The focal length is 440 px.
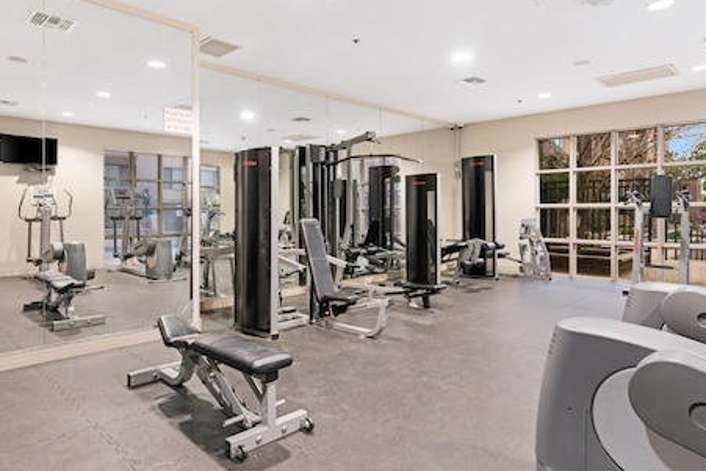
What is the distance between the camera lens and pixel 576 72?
602cm

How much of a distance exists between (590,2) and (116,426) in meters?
4.96

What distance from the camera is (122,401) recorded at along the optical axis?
287cm

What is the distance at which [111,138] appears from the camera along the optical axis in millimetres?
4478

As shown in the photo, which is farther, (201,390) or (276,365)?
(201,390)

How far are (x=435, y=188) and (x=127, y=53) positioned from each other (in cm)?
417

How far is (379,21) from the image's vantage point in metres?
4.20

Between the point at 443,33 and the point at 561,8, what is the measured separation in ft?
3.61

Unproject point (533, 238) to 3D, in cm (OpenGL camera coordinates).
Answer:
(328, -2, -828)

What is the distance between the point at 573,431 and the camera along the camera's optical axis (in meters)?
1.90

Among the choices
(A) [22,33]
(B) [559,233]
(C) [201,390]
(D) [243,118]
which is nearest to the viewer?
(C) [201,390]

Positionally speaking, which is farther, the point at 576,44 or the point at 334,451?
the point at 576,44

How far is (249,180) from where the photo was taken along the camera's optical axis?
14.4 feet

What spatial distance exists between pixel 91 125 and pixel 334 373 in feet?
11.1

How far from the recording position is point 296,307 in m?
5.60

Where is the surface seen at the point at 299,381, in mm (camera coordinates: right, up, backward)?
(-401, -1052, -3266)

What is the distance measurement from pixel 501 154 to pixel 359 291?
515 cm

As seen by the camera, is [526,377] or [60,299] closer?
[526,377]

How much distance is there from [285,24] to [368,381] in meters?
3.39

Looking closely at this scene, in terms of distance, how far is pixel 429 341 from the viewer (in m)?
4.32

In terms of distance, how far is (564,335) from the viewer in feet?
6.24

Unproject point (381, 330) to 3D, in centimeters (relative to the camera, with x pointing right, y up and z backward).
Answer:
(27, -95, -454)

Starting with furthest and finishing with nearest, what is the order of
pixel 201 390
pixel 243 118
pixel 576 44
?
pixel 243 118 → pixel 576 44 → pixel 201 390
